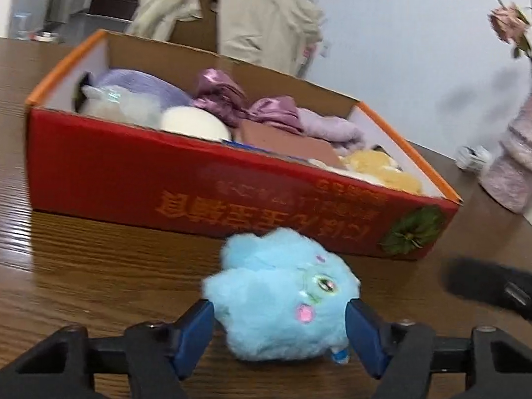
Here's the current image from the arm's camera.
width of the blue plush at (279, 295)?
Something like 8.3cm.
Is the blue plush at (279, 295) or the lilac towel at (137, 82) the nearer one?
The blue plush, I think.
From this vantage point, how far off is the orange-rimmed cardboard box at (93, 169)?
19.4cm or so.
